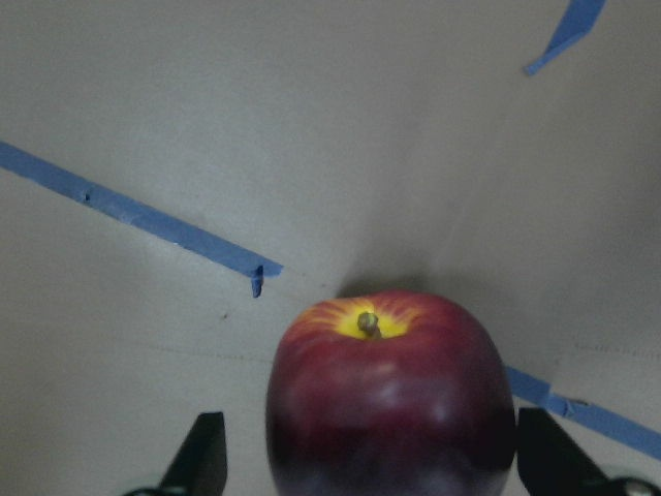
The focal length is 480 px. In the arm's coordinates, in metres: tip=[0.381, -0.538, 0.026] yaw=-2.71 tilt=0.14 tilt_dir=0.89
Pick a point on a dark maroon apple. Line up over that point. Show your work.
Dark maroon apple: pixel (388, 398)
Going straight down, the gripper lands at: (367, 421)
Gap right in the image ≈ 0.008 m
Gap up in the image ≈ 0.024 m
Image right, in the arm's axes = (cos(yaw), sin(yaw)) = (cos(-2.71), sin(-2.71)) = (-0.908, -0.418)
Image up, in the arm's axes = (-sin(yaw), cos(yaw)) = (0.418, -0.908)
Move = gap right · image right + gap up · image up = 0.008 · (-0.908, -0.418) + 0.024 · (0.418, -0.908) = (0.003, -0.025) m
New position = tip + move = (0.381, -0.538) + (0.003, -0.025) = (0.384, -0.563) m
Length of the move = √(0.003² + (-0.025)²) = 0.025 m
Already lined up (within 0.02 m)? 0.025 ≥ 0.02, so no
